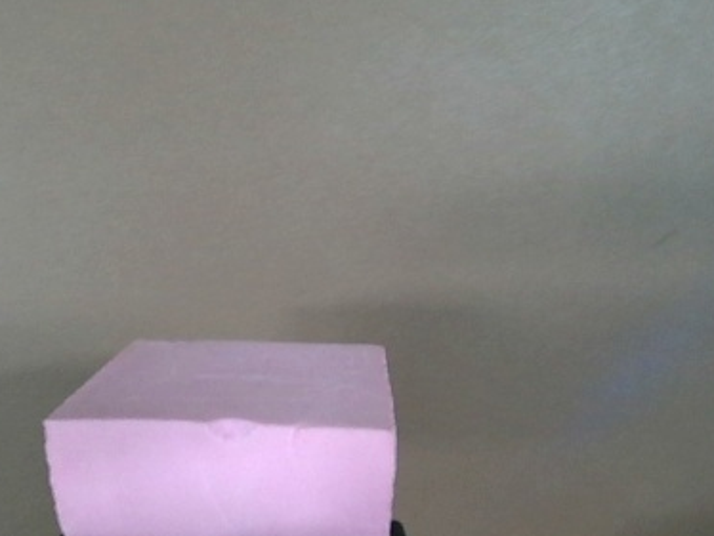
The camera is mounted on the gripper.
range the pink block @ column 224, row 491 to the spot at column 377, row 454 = 1.1 inches.
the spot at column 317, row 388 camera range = 5.9 inches.
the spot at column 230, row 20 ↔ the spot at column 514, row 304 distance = 6.1 inches.
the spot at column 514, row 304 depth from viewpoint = 11.8 inches.
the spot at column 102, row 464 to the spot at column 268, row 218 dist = 6.5 inches.
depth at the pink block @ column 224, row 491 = 5.0 inches.
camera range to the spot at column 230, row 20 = 10.7 inches.
